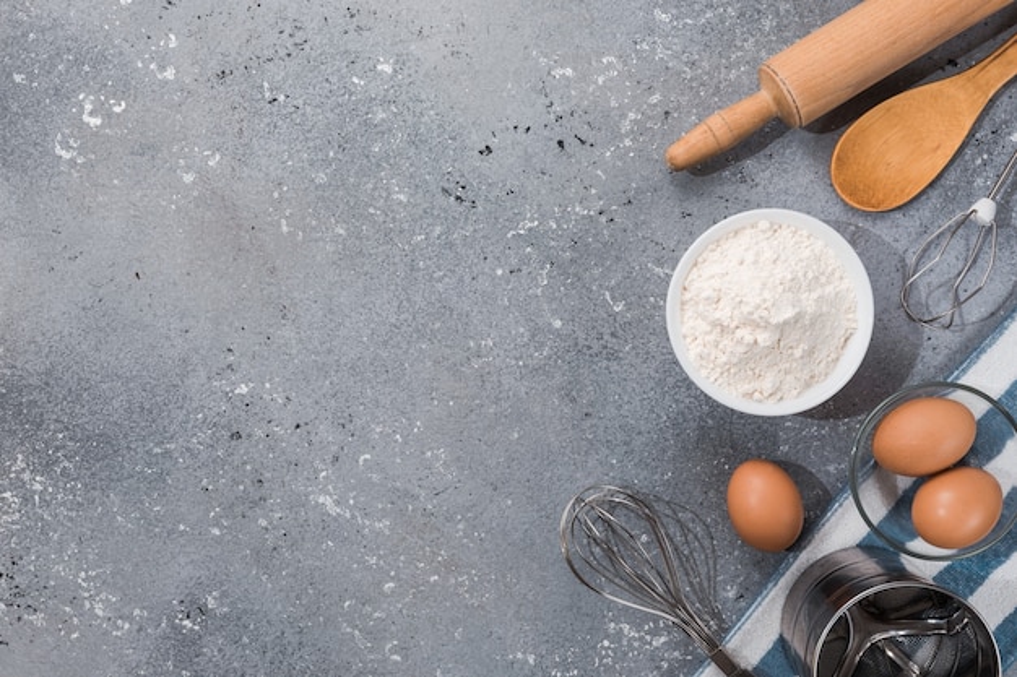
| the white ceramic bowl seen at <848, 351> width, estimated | 116 millimetres |
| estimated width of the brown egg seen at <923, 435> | 40 millimetres |
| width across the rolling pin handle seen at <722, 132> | 21 millimetres |
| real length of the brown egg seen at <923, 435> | 57 millimetres |
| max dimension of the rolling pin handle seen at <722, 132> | 68 millimetres |
